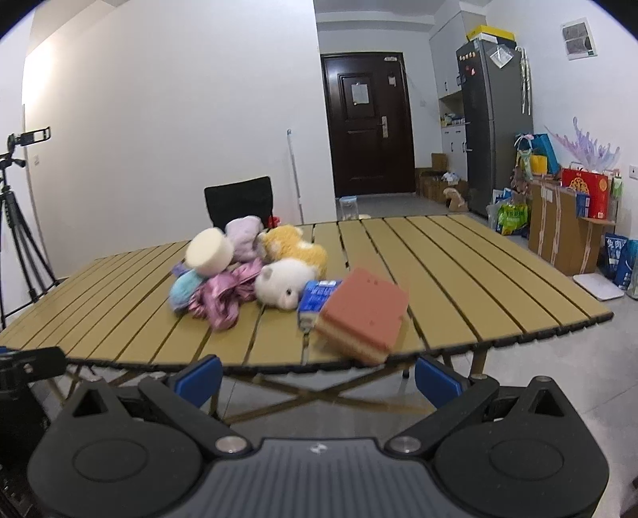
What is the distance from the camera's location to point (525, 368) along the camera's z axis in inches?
32.15

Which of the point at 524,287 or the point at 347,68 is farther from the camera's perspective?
the point at 347,68

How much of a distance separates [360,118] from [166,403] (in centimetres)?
431.8

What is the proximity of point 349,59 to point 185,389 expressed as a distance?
14.896 ft

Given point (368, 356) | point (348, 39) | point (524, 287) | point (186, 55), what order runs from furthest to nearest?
point (348, 39) → point (186, 55) → point (524, 287) → point (368, 356)

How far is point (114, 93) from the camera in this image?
1478 mm

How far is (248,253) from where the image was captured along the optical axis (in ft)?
1.304

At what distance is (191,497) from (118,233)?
255.3 centimetres

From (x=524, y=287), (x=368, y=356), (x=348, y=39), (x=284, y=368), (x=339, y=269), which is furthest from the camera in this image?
(x=348, y=39)

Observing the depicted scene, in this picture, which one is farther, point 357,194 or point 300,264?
point 357,194

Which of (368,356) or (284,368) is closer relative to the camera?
(368,356)

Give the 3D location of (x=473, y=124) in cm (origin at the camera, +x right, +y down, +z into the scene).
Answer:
(150.4, -160.8, 230.5)

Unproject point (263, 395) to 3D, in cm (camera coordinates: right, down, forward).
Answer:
(-18.2, 34.7, 89.9)

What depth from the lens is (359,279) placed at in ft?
0.992

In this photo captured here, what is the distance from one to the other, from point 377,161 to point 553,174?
8.260 ft

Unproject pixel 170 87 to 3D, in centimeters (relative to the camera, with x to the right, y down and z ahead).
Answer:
(-104.8, -139.5, 152.0)

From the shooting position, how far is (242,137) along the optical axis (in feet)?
5.605

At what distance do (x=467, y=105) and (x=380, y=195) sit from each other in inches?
76.09

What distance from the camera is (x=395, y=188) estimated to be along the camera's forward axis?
13.166 feet

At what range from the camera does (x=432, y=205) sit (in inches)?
129.18

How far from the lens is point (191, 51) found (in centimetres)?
140.8

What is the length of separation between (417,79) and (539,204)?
2973 mm

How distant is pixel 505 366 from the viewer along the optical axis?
33.56 inches
